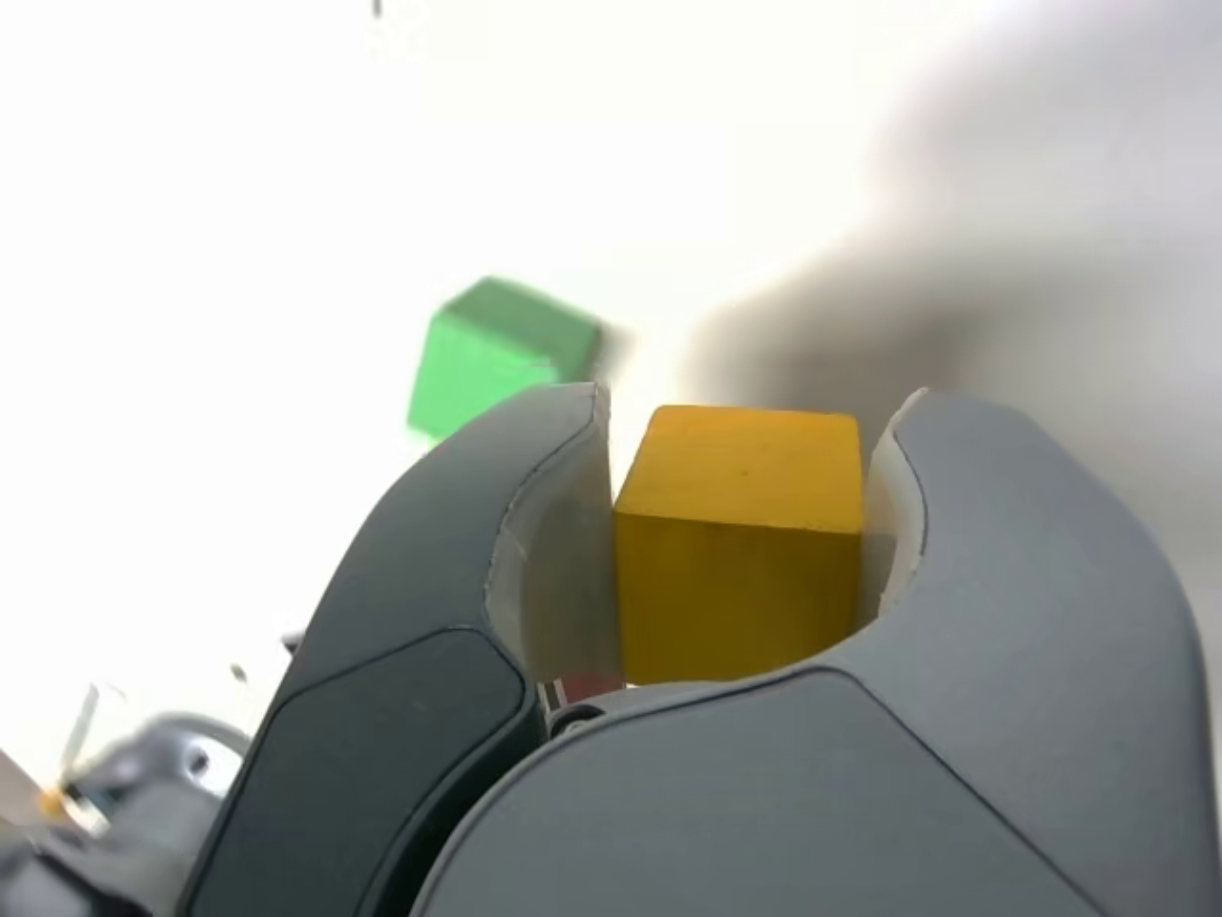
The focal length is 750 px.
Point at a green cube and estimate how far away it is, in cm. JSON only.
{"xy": [503, 339], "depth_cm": 20.4}
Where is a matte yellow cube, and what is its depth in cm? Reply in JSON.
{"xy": [739, 497], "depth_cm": 11.9}
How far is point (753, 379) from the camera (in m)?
0.230
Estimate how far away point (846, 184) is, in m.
0.197
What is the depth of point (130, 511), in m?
0.329
